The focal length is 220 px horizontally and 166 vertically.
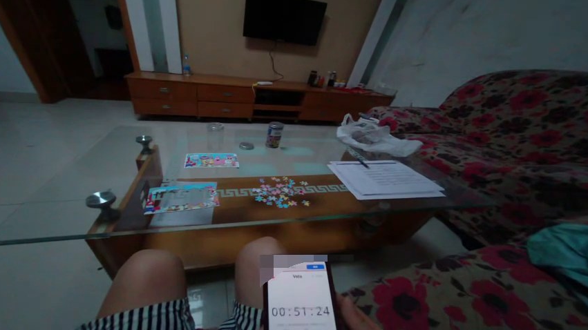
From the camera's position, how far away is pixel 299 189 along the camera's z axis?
592 mm

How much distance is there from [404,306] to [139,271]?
47.3 cm

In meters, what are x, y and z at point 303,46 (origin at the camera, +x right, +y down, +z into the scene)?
(0.085, -1.445, 1.923)

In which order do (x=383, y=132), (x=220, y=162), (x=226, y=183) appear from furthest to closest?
(x=383, y=132)
(x=220, y=162)
(x=226, y=183)

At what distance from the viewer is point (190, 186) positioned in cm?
52.0

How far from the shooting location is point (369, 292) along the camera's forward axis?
0.470 metres

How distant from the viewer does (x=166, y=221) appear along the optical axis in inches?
29.18

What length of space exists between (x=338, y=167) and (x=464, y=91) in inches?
53.50

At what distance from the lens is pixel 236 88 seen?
1655mm

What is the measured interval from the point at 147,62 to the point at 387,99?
2262 millimetres

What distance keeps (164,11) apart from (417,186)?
2164mm

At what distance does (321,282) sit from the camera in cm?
26.4

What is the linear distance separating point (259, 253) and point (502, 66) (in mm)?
2226

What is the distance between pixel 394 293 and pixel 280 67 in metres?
2.140

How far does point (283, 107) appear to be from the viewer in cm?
196.4

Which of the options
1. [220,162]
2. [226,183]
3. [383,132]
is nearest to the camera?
[226,183]

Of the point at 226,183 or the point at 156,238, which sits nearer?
the point at 226,183

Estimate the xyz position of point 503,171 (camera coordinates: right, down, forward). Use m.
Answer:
(0.793, 0.031, 0.928)

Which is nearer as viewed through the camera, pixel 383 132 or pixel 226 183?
pixel 226 183

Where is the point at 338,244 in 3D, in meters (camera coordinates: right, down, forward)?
(0.164, 0.404, 0.878)

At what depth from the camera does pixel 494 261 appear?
572 millimetres

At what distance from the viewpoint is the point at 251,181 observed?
0.584m
